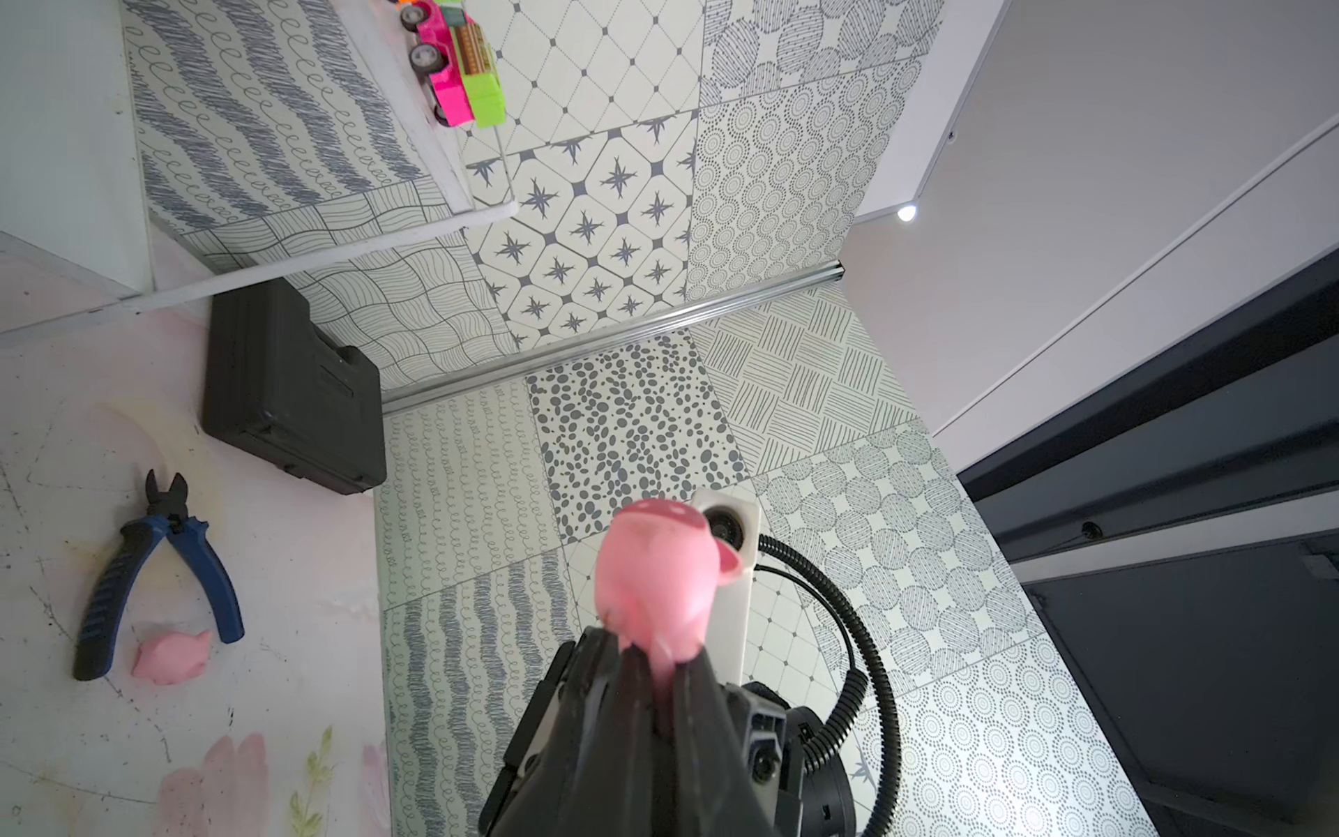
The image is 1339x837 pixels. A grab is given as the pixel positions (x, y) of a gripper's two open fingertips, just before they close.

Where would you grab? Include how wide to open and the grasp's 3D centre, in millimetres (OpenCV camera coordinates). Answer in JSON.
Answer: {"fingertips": [[158, 703], [164, 624]], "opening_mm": 53, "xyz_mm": [-379, 182, 356]}

